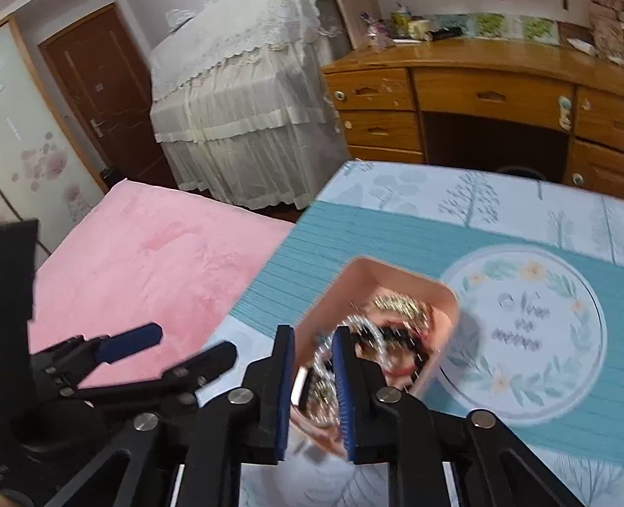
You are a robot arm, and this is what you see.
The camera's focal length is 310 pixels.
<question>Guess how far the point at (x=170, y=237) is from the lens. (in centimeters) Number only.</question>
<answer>86.9</answer>
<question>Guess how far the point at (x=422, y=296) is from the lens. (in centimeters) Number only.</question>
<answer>30.0</answer>
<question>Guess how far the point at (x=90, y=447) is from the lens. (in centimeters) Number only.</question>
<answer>7.6</answer>
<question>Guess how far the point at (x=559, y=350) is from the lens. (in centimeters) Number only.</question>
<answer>21.3</answer>
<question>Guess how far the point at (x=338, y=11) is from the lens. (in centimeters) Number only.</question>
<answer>98.7</answer>
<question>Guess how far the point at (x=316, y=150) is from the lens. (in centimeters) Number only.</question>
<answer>121.2</answer>
